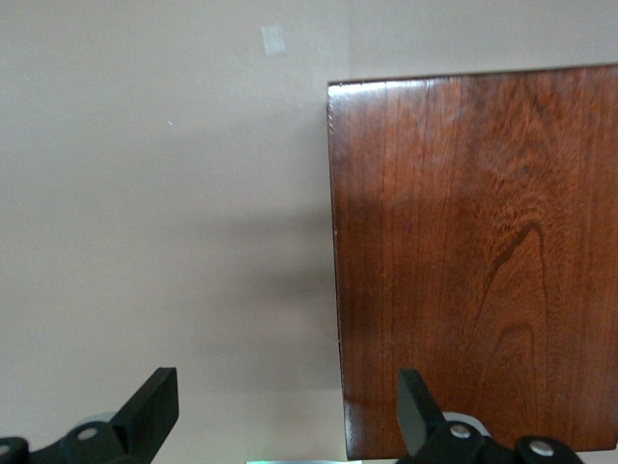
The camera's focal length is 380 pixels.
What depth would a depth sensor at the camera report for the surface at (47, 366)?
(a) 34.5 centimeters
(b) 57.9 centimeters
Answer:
(b)
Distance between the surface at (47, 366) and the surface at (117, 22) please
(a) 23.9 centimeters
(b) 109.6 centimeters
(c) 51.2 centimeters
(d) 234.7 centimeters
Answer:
(c)
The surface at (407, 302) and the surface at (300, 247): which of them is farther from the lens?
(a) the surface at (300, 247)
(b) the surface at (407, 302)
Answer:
(a)
